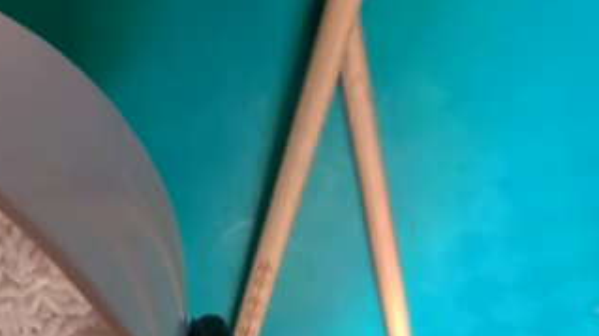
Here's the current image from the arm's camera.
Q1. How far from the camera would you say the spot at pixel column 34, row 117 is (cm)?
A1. 7.6

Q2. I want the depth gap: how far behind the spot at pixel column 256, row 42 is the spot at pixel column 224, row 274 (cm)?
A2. 3.5

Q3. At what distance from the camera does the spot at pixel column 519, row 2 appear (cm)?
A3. 14.7

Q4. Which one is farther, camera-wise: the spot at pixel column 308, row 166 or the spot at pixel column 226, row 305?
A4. spot at pixel column 226, row 305

